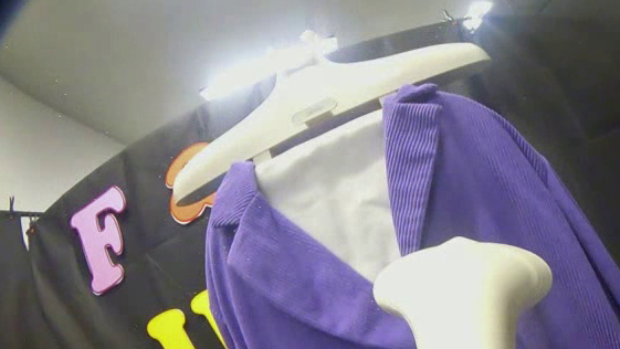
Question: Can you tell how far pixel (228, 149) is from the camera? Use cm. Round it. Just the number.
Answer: 40

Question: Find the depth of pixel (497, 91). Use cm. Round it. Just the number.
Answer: 110

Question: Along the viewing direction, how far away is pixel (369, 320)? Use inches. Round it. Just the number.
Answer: 10

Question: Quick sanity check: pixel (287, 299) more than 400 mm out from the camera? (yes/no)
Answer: No

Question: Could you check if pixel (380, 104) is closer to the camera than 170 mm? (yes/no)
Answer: No

